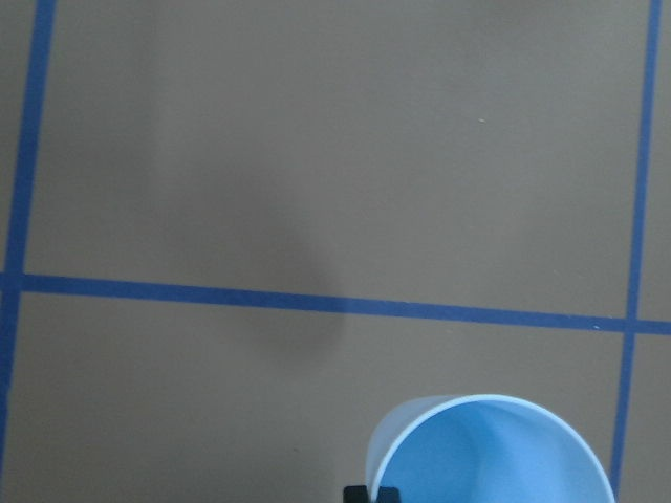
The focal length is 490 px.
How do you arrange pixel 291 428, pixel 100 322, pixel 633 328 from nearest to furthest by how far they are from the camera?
pixel 100 322 < pixel 291 428 < pixel 633 328

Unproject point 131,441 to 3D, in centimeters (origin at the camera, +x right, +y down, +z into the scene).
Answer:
(-11.9, 11.0, 28.3)

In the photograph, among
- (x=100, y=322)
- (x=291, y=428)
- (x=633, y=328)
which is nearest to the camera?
(x=100, y=322)

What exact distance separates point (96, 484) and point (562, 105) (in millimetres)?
384

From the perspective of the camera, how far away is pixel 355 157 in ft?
1.01

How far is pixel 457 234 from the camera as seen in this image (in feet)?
1.06

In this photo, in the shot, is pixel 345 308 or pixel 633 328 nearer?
pixel 345 308

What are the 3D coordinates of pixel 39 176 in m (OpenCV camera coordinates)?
(-0.164, -0.043, 0.269)

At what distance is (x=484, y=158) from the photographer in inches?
12.89

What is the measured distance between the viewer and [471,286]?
32.7 centimetres

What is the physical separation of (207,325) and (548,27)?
0.30m

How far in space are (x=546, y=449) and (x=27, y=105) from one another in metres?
0.31

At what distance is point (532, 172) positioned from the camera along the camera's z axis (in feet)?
1.10

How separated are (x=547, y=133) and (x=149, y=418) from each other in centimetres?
31.7

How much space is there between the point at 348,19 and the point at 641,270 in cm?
27.3

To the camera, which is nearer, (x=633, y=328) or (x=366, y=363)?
(x=366, y=363)

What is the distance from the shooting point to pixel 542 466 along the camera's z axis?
0.21 m

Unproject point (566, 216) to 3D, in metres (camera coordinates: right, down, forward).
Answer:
(0.162, -0.026, 0.342)

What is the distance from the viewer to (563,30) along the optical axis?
0.34 m

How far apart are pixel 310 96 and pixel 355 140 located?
39 mm

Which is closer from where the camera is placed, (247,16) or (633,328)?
(247,16)

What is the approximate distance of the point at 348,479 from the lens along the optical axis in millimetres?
312

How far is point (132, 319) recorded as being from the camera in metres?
0.28
